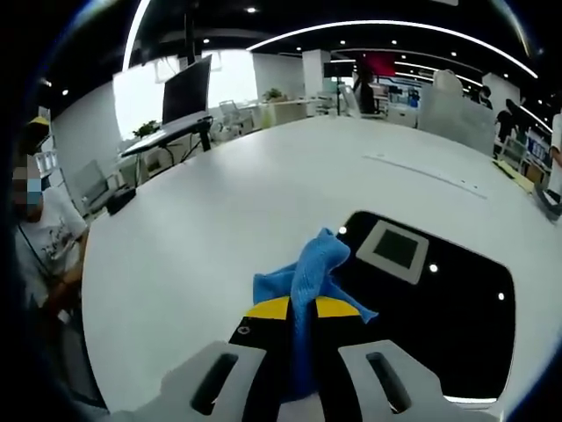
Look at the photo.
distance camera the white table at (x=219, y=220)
228 mm

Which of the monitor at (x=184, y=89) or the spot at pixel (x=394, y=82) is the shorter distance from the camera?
the monitor at (x=184, y=89)

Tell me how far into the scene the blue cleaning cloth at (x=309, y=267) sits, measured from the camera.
113 mm

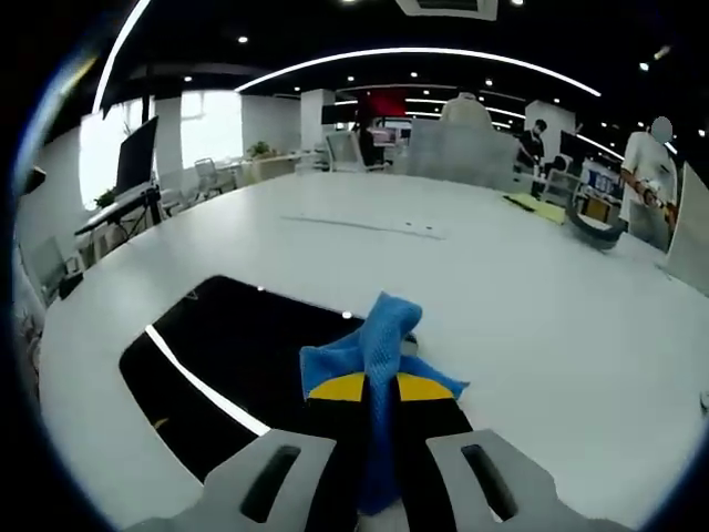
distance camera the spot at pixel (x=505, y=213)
485 mm

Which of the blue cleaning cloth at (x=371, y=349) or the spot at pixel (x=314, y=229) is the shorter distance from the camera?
the blue cleaning cloth at (x=371, y=349)

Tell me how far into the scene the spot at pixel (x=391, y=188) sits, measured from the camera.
625 mm

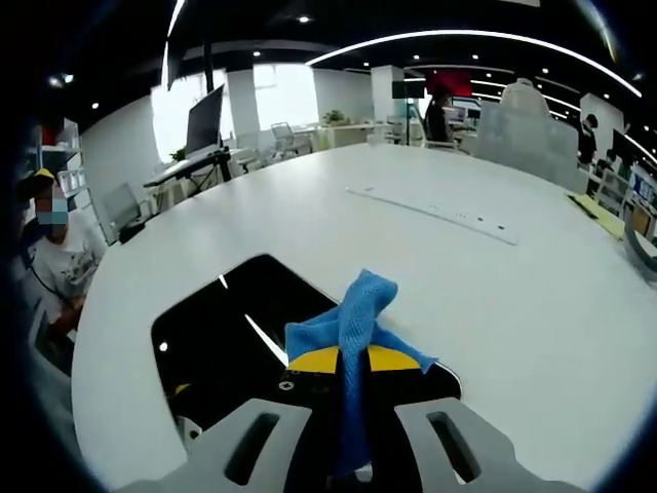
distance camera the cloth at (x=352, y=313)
116 mm

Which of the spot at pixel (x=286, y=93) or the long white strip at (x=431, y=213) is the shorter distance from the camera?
the long white strip at (x=431, y=213)

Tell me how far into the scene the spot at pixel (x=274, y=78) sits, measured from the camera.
3672 mm

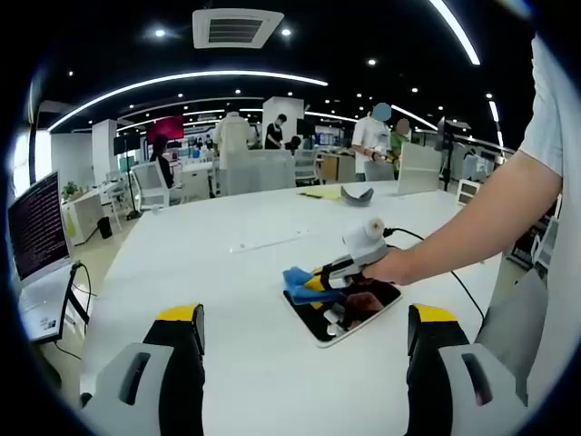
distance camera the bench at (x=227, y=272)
449 mm

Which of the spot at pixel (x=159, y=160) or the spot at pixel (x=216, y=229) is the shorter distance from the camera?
the spot at pixel (x=216, y=229)

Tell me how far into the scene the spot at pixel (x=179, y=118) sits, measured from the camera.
2063 mm

